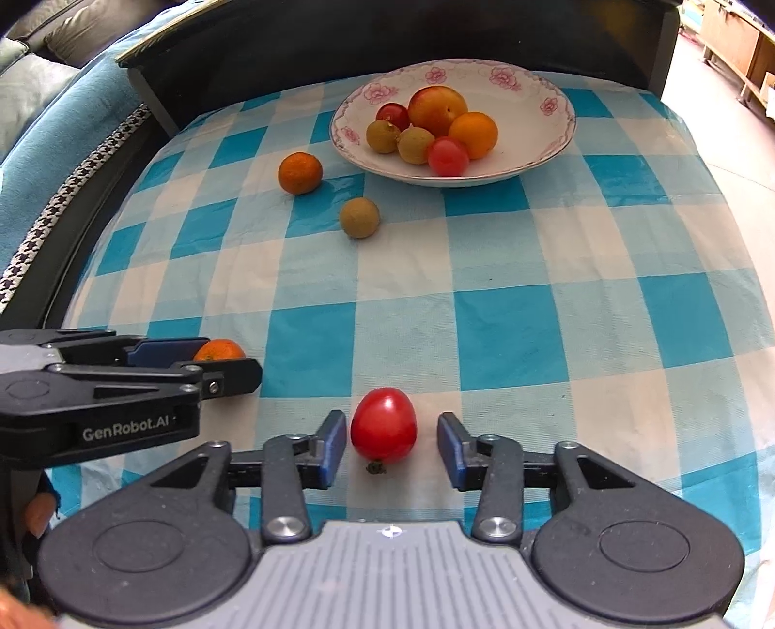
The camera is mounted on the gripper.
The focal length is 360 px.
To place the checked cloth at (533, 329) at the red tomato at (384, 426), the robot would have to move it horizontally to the left in the image.
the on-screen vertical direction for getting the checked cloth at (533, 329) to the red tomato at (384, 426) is down
